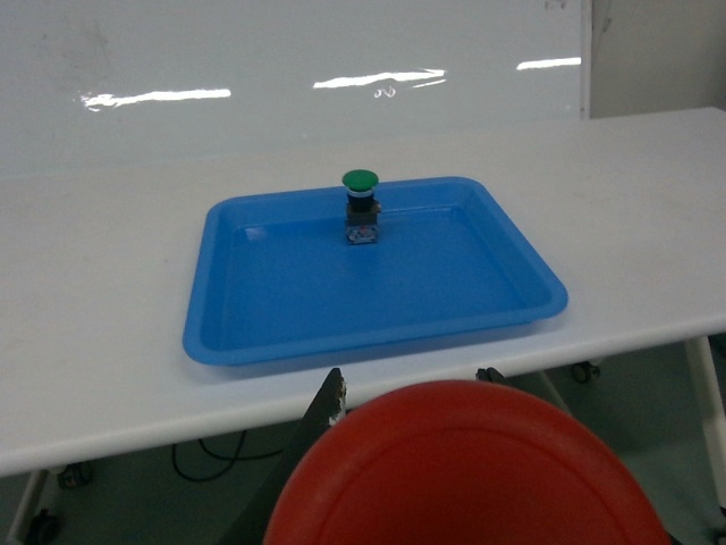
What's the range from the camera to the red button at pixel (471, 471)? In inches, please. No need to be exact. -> About 3 inches.
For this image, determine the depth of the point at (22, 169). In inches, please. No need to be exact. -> About 27 inches.
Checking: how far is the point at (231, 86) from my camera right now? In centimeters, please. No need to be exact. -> About 70 centimeters.
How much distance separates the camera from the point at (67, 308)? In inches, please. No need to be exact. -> About 17 inches.
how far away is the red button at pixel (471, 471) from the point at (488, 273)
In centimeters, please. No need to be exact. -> About 41 centimeters.
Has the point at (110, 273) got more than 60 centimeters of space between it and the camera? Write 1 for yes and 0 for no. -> 0
